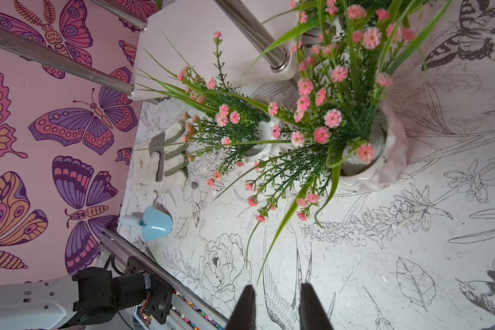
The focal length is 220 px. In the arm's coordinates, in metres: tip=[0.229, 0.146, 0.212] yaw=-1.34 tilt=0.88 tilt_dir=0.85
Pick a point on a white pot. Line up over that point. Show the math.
White pot: pixel (382, 172)
Spot straight below the gripper: (380, 251)
Gap right in the image ≈ 0.021 m
Gap up in the image ≈ 0.073 m
Image right, in the arm's axes = (cos(yaw), sin(yaw)) = (cos(-1.34), sin(-1.34)) = (0.229, -0.973)
Image up, in the arm's axes = (-sin(yaw), cos(yaw)) = (0.973, 0.229)
Move = gap right * image right + gap up * image up = 0.021 * (0.229, -0.973) + 0.073 * (0.973, 0.229) = (0.076, -0.004) m
New position = tip + move = (0.229, 0.146) + (0.076, -0.004) = (0.305, 0.142) m
Length of the move = sqrt(0.076^2 + (-0.004)^2) = 0.076 m
Lined up already (within 0.02 m)? 0.076 >= 0.02, so no
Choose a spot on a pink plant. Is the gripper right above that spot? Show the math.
Pink plant: pixel (320, 134)
Spot straight below the gripper: (380, 251)
Gap right in the image ≈ 0.000 m
Gap up in the image ≈ 0.084 m
Image right, in the arm's axes = (cos(yaw), sin(yaw)) = (cos(-1.34), sin(-1.34)) = (0.229, -0.973)
Image up, in the arm's axes = (-sin(yaw), cos(yaw)) = (0.973, 0.229)
Move = gap right * image right + gap up * image up = 0.000 * (0.229, -0.973) + 0.084 * (0.973, 0.229) = (0.082, 0.019) m
New position = tip + move = (0.229, 0.146) + (0.082, 0.019) = (0.311, 0.165) m
Length of the move = sqrt(0.082^2 + 0.019^2) = 0.084 m
Lined up (within 0.02 m)? 0.084 >= 0.02, so no
